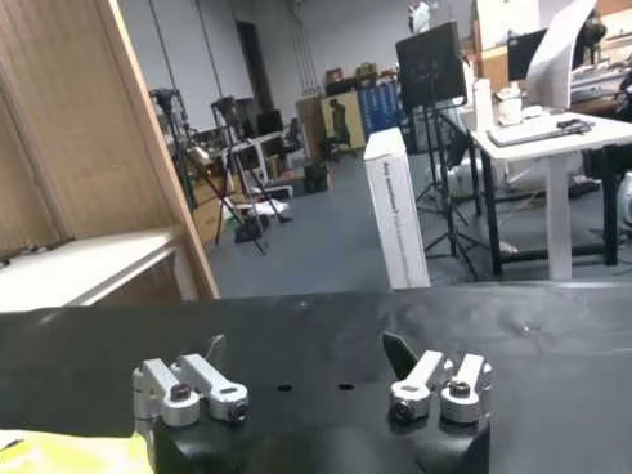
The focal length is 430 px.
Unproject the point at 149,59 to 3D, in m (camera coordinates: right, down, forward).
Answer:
(-2.219, -2.358, 5.500)

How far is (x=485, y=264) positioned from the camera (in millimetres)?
2318

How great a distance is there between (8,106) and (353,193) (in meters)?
3.370

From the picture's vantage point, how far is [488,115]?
5.614 feet

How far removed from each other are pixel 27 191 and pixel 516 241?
109.21 inches

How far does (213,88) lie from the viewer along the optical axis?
6.318 metres

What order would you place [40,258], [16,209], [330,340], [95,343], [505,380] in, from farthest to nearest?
[16,209]
[40,258]
[95,343]
[330,340]
[505,380]

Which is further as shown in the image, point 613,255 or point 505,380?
point 613,255

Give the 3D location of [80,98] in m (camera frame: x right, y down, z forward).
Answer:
(-0.907, -0.532, 1.563)

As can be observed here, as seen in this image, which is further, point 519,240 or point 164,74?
point 164,74

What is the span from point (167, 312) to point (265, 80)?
6.622 meters

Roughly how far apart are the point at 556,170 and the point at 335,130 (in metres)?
5.326

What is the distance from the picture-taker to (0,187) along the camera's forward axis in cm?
198.8

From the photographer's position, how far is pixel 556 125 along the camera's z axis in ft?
4.349

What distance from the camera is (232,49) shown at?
6.544 metres

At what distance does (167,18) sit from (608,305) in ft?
21.539

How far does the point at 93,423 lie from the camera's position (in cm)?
44.8

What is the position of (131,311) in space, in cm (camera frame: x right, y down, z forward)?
(-33.2, 13.3, 73.5)

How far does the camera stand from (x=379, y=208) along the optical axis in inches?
47.35

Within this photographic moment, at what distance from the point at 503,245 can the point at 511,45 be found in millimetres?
1842

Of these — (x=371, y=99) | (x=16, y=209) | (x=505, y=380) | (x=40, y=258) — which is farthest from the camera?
(x=371, y=99)

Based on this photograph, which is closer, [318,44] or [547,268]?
[547,268]

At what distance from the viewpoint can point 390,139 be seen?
1424 millimetres
